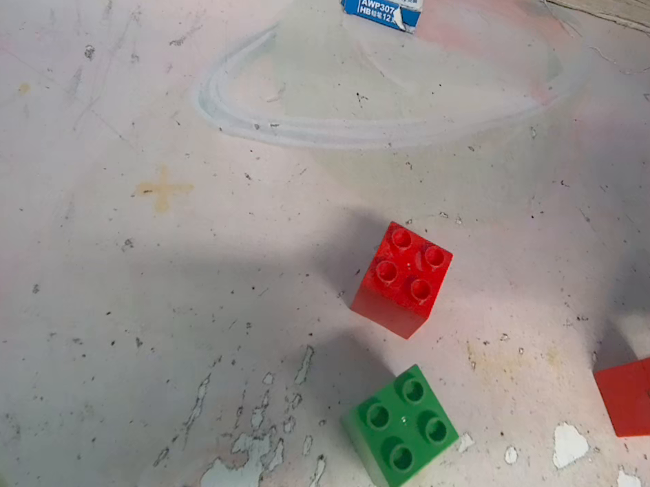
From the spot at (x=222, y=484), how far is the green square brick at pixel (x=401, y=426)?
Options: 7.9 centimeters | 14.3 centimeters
7.9 centimeters
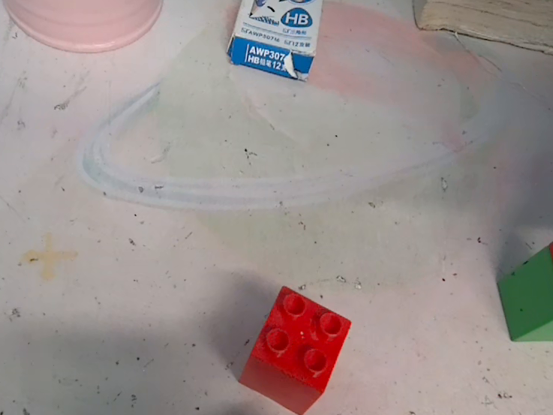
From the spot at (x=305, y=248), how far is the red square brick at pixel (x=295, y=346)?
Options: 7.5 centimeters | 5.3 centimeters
7.5 centimeters
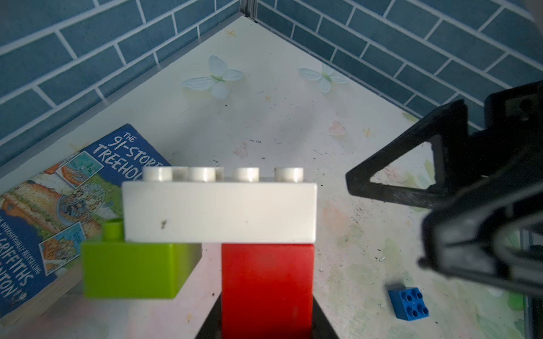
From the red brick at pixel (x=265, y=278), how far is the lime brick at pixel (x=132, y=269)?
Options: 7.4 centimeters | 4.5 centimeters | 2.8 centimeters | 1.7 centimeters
4.5 centimeters
